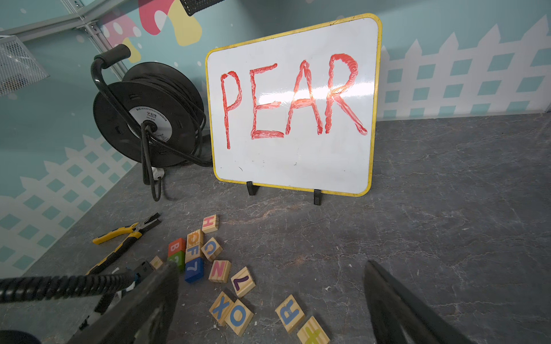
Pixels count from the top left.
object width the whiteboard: 34.9 cm
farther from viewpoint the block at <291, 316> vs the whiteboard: the whiteboard
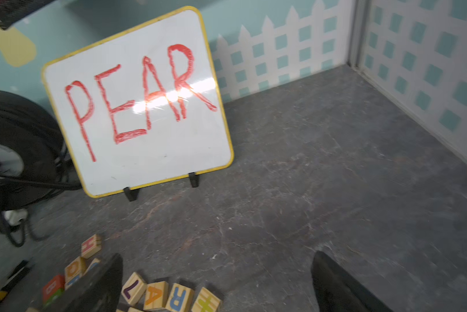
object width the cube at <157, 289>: 3.4 cm
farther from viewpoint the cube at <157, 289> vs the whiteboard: the whiteboard
